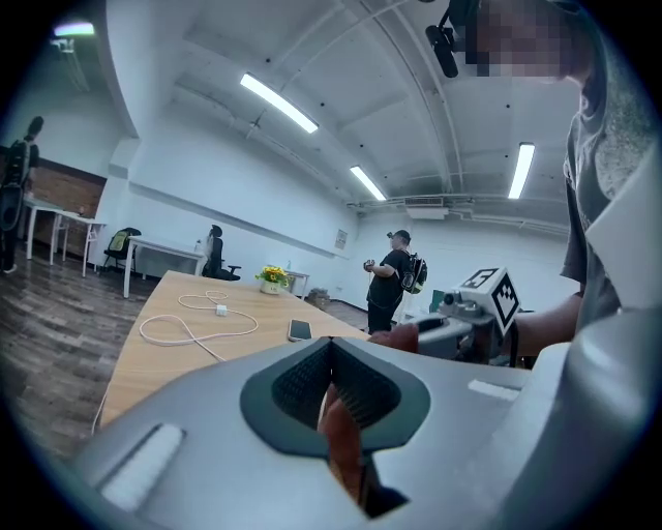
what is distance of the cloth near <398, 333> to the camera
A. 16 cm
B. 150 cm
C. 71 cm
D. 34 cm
A.
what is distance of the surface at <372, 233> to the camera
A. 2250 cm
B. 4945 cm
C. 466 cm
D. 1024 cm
C.
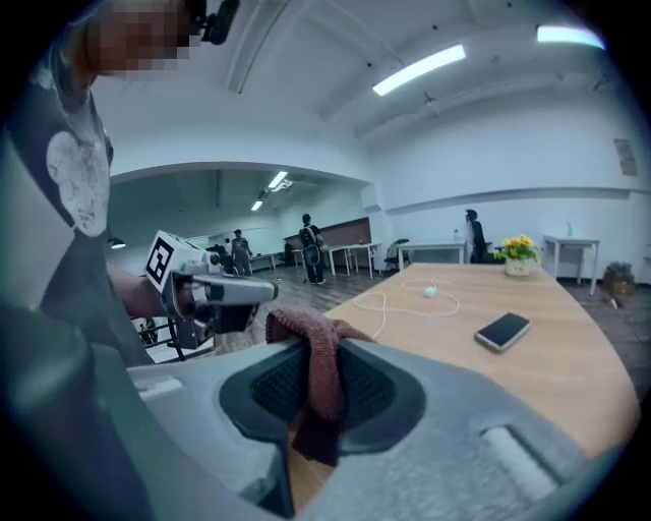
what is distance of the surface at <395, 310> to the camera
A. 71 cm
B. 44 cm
B.
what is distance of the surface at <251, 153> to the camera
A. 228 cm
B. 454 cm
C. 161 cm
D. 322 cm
C.
